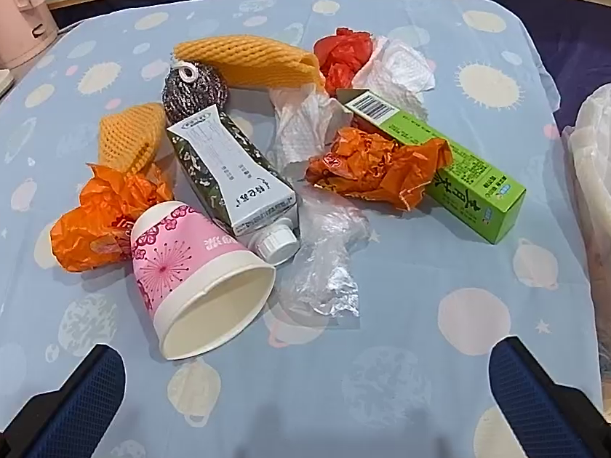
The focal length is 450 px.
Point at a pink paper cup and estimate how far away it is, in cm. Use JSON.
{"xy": [202, 286], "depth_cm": 24.1}
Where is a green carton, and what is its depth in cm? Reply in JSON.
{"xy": [473, 191], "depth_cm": 27.6}
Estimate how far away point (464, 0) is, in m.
0.513
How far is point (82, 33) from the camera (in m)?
0.618
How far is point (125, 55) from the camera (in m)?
0.534
